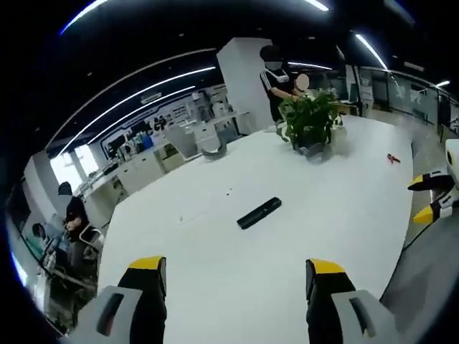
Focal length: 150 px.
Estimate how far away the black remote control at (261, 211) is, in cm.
46.2
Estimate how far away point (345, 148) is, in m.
0.630
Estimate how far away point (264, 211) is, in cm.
45.1
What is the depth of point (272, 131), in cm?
110.7
